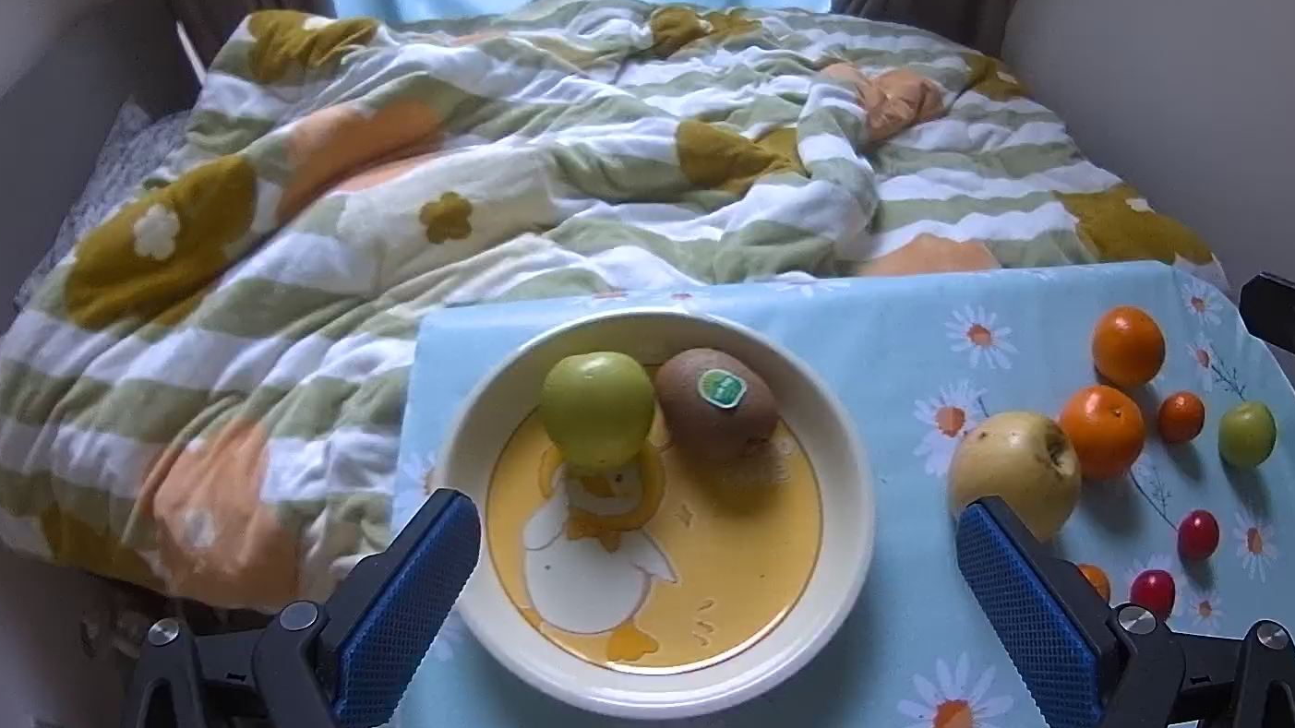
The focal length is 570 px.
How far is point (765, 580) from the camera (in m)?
0.243
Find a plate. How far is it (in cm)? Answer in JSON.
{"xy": [676, 596], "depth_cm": 23.6}
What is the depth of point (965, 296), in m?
0.377
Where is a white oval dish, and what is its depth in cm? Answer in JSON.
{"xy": [506, 396], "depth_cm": 27.1}
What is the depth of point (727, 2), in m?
1.321
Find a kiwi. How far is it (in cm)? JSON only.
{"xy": [716, 404], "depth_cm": 25.9}
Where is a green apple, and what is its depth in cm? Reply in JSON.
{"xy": [598, 399], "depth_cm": 24.5}
